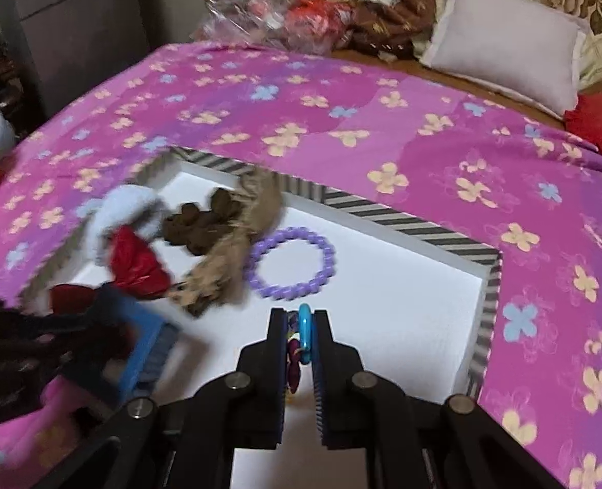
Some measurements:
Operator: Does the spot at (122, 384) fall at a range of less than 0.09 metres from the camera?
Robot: nope
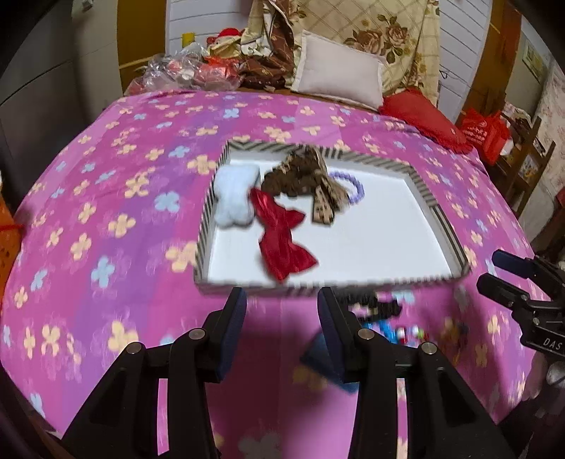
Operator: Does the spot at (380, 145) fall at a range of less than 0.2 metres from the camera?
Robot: nope
